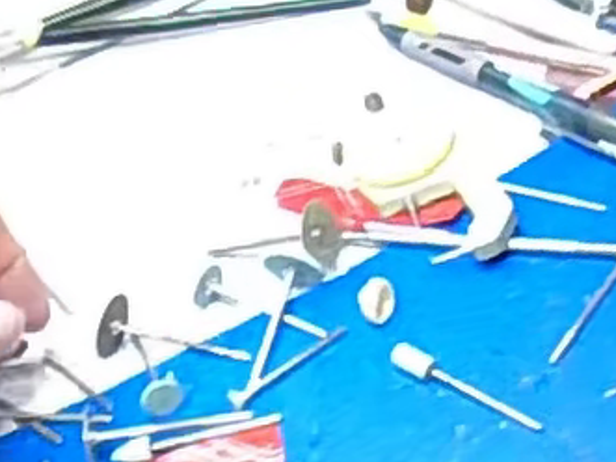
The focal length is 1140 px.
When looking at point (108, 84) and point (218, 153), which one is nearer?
point (218, 153)

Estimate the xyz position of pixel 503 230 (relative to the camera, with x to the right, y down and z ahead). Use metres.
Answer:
(0.060, 0.000, 0.348)

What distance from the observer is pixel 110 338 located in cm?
36.3

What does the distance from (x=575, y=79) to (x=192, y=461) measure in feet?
0.62

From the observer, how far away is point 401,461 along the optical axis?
0.32m

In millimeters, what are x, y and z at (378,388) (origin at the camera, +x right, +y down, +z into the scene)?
(21, 46, 333)

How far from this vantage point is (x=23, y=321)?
0.33 m

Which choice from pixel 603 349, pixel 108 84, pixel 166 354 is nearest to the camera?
pixel 603 349

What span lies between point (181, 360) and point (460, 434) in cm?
9.1

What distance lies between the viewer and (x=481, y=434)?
313 millimetres

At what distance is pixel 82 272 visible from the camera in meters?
0.40

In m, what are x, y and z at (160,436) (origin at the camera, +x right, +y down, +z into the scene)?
(-0.041, 0.058, 0.335)

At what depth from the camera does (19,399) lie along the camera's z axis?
362mm

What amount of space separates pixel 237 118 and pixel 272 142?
0.02 metres

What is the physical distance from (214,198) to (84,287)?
53 millimetres

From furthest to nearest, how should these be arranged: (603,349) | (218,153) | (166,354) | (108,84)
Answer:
(108,84), (218,153), (166,354), (603,349)

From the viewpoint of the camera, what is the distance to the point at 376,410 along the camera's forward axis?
32.8 centimetres

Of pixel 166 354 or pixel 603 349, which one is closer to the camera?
pixel 603 349

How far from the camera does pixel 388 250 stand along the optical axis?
364 mm

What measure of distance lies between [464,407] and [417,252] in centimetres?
6.0

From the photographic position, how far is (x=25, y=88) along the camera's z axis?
1.582 feet

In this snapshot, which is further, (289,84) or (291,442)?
(289,84)

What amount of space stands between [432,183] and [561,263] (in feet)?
0.18
